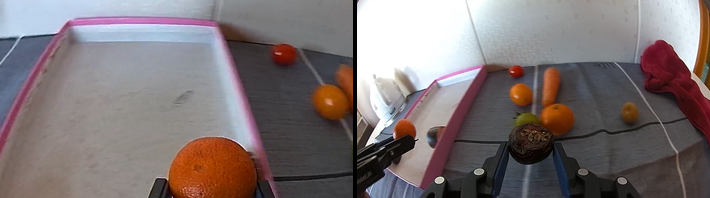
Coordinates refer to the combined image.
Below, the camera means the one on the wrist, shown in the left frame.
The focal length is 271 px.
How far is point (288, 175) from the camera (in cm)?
20.4
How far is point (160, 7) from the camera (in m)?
0.305
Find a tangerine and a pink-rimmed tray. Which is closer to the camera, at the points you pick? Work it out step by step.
Tangerine: pixel (213, 179), depth ≈ 10.2 cm
Pink-rimmed tray: pixel (238, 92), depth ≈ 22.6 cm
Depths: 10.2 < 22.6
Answer: tangerine
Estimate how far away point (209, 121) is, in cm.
23.5
